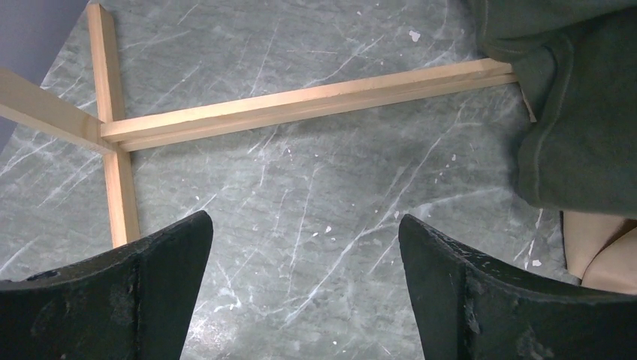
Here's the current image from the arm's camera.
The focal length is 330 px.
How far is pixel (525,214) from me, looking through this camera?

12.5 inches

How far into the scene is pixel (24,207), counting from the camera?

11.6 inches

Pixel (179,101): more than 5.3 inches from the lens or not?

yes

How far is it from pixel (179,101) over to pixel (378,14)?

8.9 inches

Is pixel (623,177) nearer to the camera than pixel (491,329), or the other way round?

pixel (491,329)

At what distance from the camera does pixel (553,216) appear?

12.6 inches

Pixel (378,14) is how far from the camera?

13.4 inches

